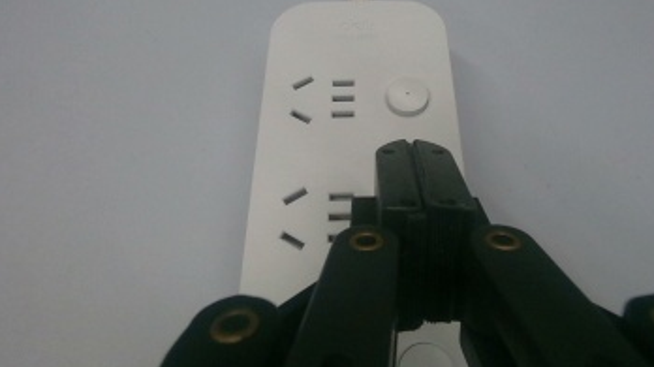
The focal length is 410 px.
how wide would u say the round button at pixel (406, 93) is
In mm, please. A rough figure will do.

Probably around 15 mm.

What's the distance between the round button at pixel (406, 93) and the white power strip at pixel (359, 95)? In mm, please. A rough figure will do.

Straight line: 16 mm.

